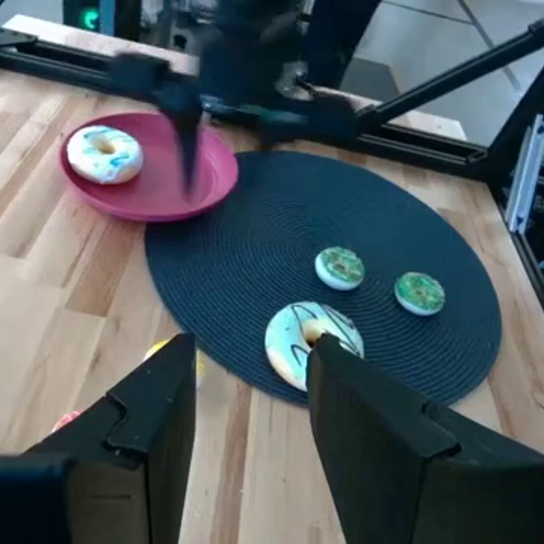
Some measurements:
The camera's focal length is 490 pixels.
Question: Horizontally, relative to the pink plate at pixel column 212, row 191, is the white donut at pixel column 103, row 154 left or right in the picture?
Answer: left

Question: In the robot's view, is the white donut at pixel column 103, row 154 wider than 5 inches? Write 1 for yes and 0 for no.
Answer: 0

